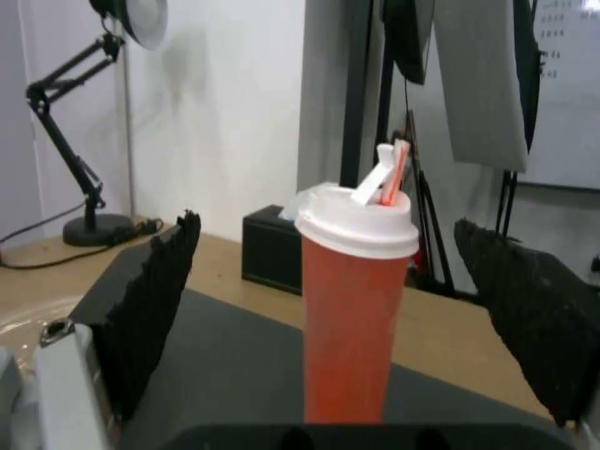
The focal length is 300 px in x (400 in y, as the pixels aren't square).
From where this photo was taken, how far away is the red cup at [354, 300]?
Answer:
19.5 cm.
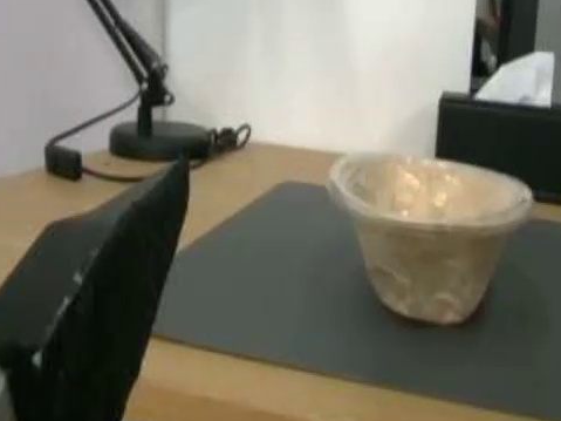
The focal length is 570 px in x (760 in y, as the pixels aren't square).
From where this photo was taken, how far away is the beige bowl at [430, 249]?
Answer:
34.6 cm.
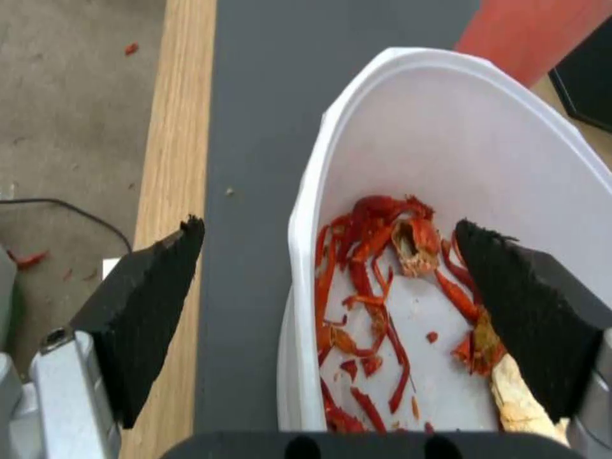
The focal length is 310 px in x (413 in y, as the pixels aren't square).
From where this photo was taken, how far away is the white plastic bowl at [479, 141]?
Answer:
19.4 cm.
